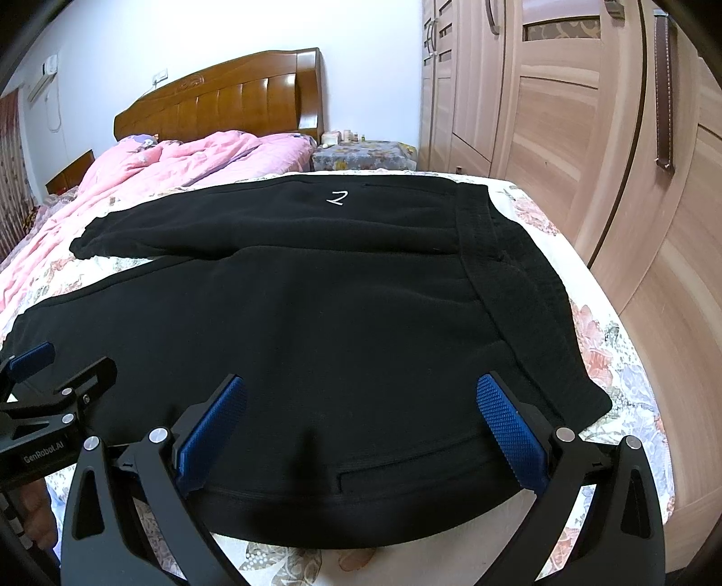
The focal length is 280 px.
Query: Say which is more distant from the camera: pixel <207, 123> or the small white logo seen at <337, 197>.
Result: pixel <207, 123>
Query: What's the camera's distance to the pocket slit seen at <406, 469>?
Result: approx. 5.6 in
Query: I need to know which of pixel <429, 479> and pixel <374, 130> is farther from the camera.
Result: pixel <374, 130>
